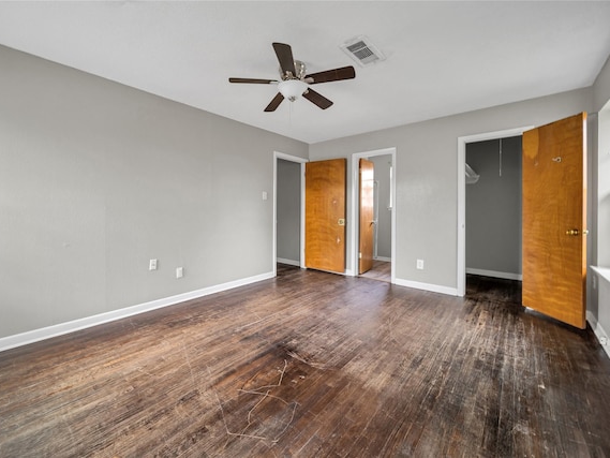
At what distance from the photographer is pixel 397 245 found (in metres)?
4.40

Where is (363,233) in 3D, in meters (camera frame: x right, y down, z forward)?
(1.10, 0.09, 5.10)

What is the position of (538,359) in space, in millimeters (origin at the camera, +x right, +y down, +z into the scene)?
(1847, 1041, 2210)

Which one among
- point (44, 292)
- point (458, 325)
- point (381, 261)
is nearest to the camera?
point (44, 292)

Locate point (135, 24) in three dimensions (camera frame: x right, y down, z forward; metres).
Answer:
(-1.27, -1.53, 1.93)

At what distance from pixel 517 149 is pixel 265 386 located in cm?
552

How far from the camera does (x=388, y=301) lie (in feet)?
11.6

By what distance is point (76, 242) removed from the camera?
2.52 m

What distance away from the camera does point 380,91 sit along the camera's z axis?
310 centimetres

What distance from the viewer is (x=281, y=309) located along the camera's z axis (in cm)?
322

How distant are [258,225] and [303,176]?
1594 mm

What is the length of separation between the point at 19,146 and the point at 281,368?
2.91 m

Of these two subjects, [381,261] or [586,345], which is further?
[381,261]

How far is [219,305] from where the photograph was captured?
3307mm

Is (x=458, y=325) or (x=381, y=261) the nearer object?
(x=458, y=325)

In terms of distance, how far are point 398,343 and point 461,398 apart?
0.71 metres

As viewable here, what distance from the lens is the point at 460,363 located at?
7.05 feet

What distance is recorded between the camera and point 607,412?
165 centimetres

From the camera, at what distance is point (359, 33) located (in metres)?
2.10

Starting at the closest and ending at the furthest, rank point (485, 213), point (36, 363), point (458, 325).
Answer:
point (36, 363)
point (458, 325)
point (485, 213)

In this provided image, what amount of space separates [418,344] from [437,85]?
8.83 feet

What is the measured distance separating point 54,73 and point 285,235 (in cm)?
436

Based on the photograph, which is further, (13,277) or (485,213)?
(485,213)
